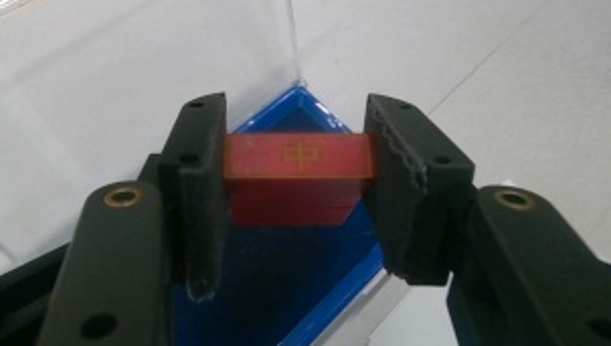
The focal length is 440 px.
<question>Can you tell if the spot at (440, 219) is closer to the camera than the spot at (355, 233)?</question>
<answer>Yes.</answer>
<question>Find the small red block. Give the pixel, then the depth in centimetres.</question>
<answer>(298, 175), 10cm</answer>
